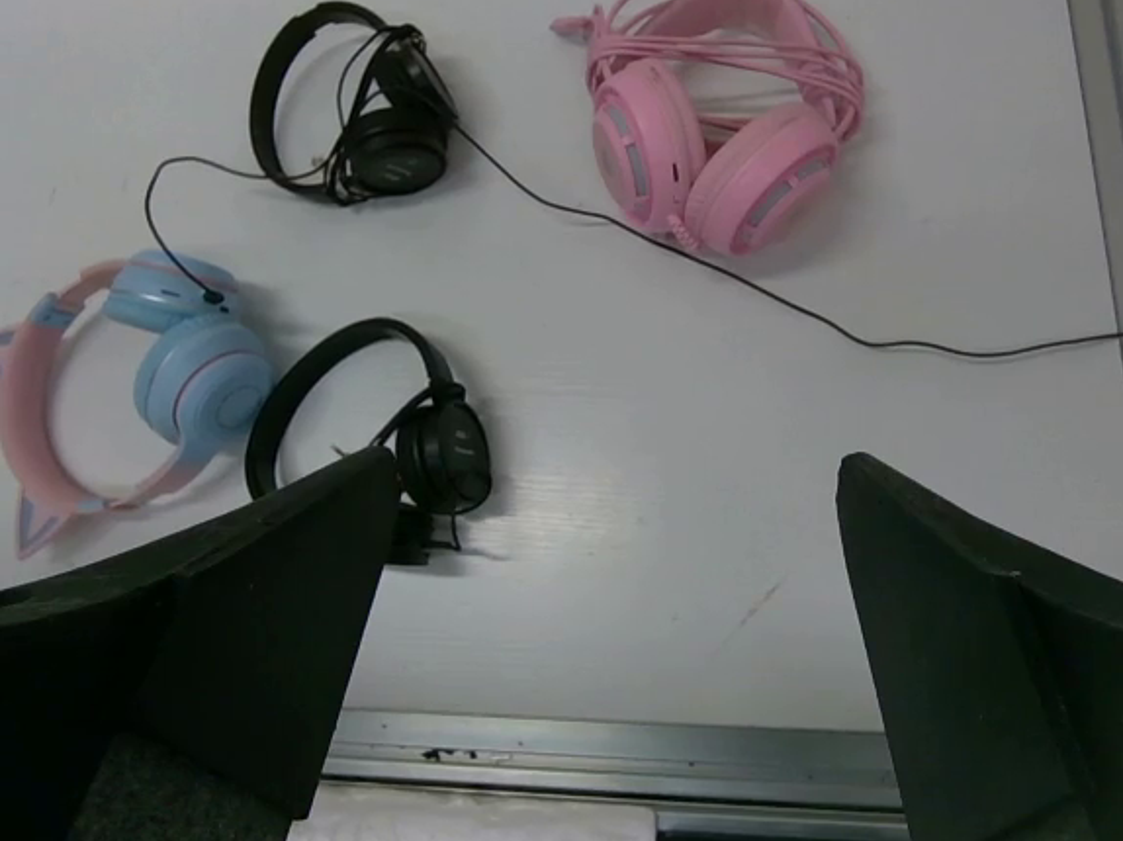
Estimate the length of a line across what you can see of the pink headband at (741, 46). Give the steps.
Physical span ≈ 18.8 cm
Opposite edges: (587, 17), (858, 68)
Span in the image = √((858 − 587)² + (68 − 17)²) = 276 px
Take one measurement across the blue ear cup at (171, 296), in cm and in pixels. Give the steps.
Physical span ≈ 4.3 cm
Opposite edges: (171, 263), (171, 327)
Span in the image = 327 − 263 = 64 px
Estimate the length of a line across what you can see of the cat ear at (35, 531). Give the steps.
Physical span ≈ 3.4 cm
Opposite edges: (24, 558), (45, 509)
Span in the image = √((45 − 24)² + (558 − 509)²) = 53 px
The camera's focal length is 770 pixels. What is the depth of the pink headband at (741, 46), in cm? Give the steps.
Depth = focal length × physical span ÷ span in the image = 770 × 18.8 ÷ 276 = 52.4 cm
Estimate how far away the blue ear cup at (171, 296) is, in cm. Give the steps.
Depth = focal length × physical span ÷ span in the image = 770 × 4.3 ÷ 64 = 51.7 cm
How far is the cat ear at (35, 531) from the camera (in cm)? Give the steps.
Depth = focal length × physical span ÷ span in the image = 770 × 3.4 ÷ 53 = 49.4 cm
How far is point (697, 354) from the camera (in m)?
0.510
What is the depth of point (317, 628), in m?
0.114
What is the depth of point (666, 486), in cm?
49.0
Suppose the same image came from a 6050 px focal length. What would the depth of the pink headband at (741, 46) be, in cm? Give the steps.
Depth = focal length × physical span ÷ span in the image = 6050 × 18.8 ÷ 276 = 412.1 cm
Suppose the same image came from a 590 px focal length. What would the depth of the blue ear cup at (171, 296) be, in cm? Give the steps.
Depth = focal length × physical span ÷ span in the image = 590 × 4.3 ÷ 64 = 39.6 cm
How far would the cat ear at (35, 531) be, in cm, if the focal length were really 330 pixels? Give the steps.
Depth = focal length × physical span ÷ span in the image = 330 × 3.4 ÷ 53 = 21.2 cm
